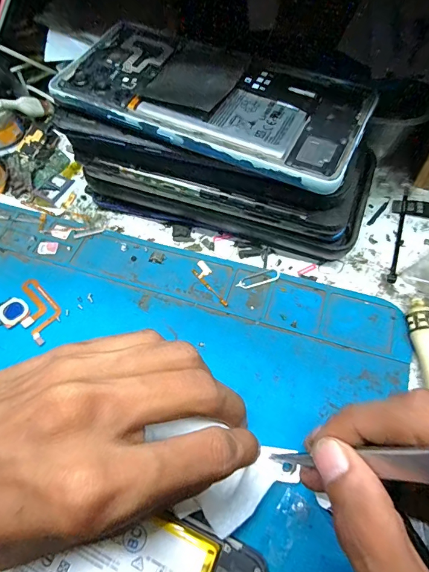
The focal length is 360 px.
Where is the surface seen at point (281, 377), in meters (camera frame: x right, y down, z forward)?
(0.034, 0.047, 0.186)

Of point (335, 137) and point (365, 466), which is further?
point (335, 137)

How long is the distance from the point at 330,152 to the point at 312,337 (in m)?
0.09

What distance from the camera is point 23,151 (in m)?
0.28

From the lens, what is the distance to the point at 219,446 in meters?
0.12

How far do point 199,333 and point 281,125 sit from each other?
0.11 meters

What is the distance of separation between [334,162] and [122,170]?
11.6 cm

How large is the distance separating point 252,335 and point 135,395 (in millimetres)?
94

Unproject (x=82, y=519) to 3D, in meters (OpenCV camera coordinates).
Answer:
(-0.034, 0.059, 0.093)

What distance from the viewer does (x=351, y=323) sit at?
0.20 metres

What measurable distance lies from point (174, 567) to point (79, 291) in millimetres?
147

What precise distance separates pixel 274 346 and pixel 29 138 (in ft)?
0.82

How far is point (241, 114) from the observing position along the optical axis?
177 millimetres

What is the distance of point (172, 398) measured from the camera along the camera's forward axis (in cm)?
12.3

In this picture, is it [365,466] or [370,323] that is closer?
[365,466]

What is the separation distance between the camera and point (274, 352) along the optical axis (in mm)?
193

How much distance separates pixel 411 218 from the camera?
23.1cm

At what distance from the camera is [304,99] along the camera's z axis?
18.3 cm

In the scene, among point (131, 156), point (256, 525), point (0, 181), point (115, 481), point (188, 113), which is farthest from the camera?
point (0, 181)

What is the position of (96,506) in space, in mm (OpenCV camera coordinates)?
(-30, 57, 94)

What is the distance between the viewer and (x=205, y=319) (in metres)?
0.20

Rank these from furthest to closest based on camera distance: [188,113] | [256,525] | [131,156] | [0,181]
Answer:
[0,181]
[131,156]
[188,113]
[256,525]
